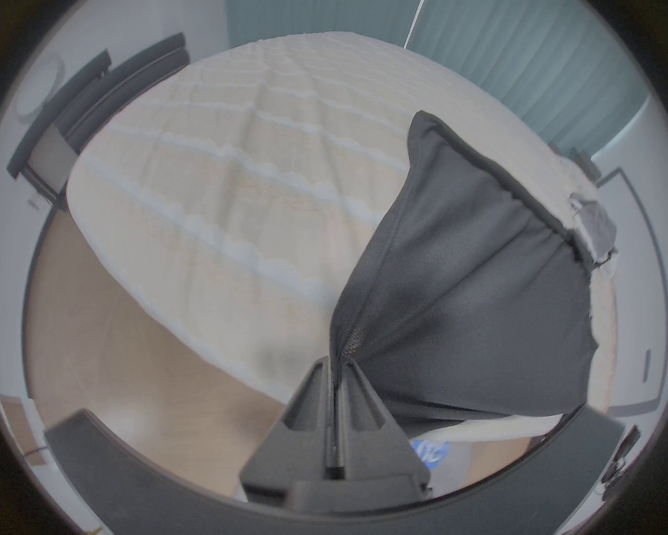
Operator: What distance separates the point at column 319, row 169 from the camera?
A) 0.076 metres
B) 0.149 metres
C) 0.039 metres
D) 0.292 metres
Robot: B) 0.149 metres
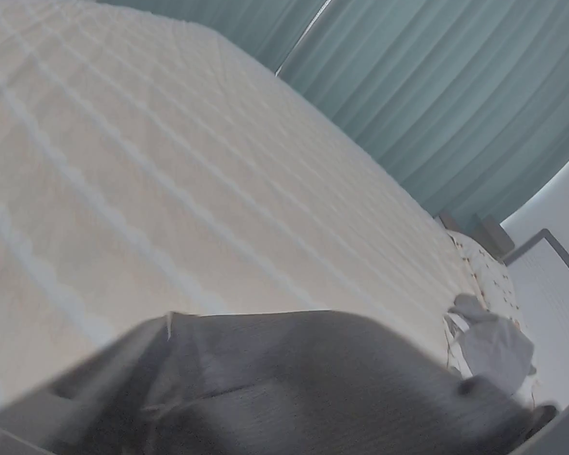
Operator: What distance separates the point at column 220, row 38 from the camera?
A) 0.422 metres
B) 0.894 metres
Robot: B) 0.894 metres
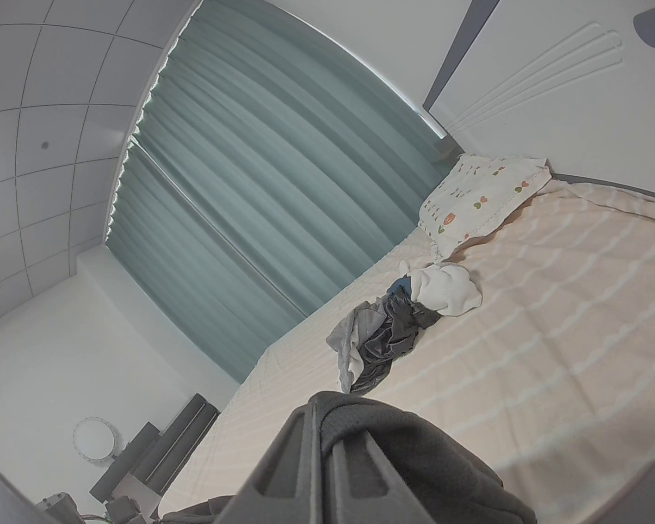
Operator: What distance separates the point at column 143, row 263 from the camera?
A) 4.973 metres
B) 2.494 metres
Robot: B) 2.494 metres
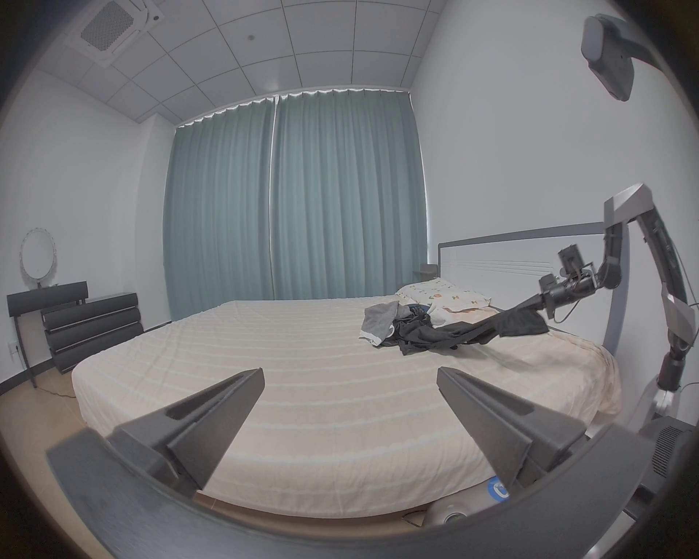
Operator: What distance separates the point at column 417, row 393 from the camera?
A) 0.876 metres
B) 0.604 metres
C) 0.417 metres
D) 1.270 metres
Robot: C) 0.417 metres
